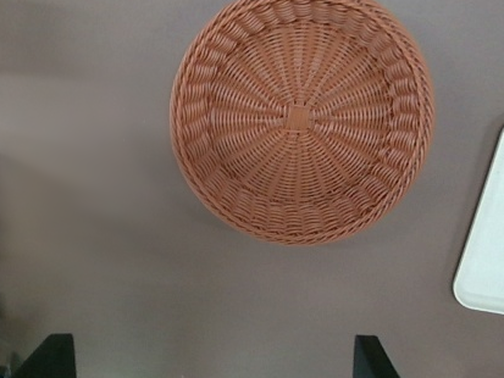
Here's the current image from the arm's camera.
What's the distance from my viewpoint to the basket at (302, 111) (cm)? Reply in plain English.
Maybe 56.0 cm.

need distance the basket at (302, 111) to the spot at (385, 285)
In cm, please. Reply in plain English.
I'd say 26.3 cm.

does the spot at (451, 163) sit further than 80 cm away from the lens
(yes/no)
No

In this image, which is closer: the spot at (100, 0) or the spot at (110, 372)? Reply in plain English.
The spot at (100, 0) is the nearer one.

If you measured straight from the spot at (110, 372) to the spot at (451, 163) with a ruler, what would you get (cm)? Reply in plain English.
55.9 cm

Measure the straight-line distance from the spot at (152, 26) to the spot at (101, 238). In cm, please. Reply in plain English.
I'd say 28.5 cm.

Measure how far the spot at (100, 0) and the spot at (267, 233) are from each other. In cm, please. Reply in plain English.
Close to 33.8 cm.

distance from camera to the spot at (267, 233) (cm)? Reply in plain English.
Its depth is about 56.8 cm.

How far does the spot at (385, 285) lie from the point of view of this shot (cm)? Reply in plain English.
Roughly 63.4 cm.

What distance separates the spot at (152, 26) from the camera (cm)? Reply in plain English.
Somewhere near 56.0 cm.

